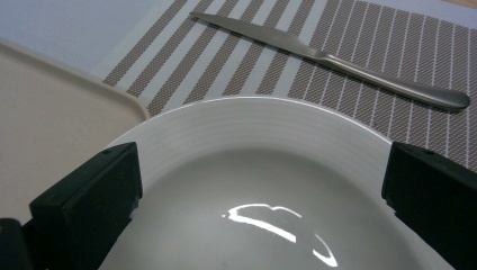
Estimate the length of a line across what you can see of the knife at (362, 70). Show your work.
Actual span ≈ 23.1 cm
Endpoints: (192, 12), (467, 106)
Span in pixels = √((467 − 192)² + (106 − 12)²) = 291 px
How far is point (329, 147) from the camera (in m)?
0.13
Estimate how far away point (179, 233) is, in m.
0.13
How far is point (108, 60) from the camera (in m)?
0.20
